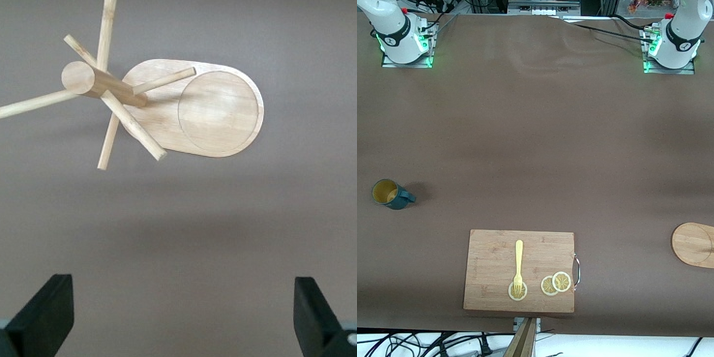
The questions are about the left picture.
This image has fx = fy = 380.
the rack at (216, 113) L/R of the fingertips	right
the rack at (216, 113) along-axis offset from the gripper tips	16.0 in
